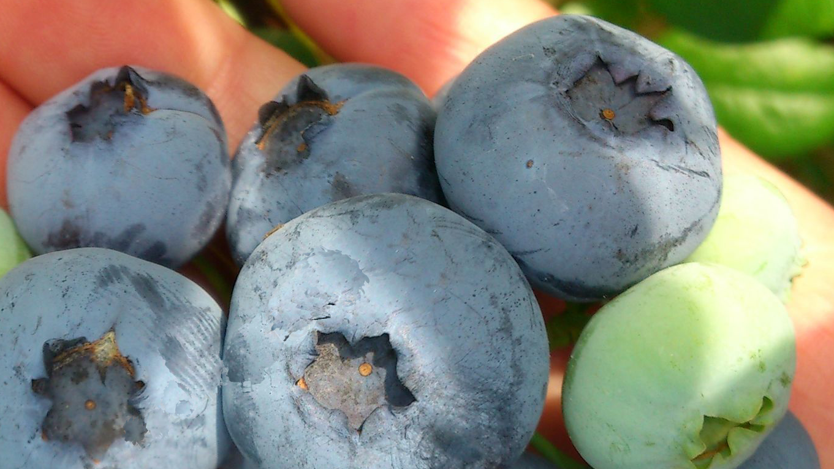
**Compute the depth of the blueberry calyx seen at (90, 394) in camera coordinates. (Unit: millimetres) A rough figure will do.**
94mm

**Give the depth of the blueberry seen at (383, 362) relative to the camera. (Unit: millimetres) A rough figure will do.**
87mm

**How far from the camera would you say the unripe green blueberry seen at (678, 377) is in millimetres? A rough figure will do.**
93mm

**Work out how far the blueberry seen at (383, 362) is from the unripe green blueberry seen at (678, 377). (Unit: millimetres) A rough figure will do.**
23mm

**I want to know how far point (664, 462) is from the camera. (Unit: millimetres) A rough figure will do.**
96mm

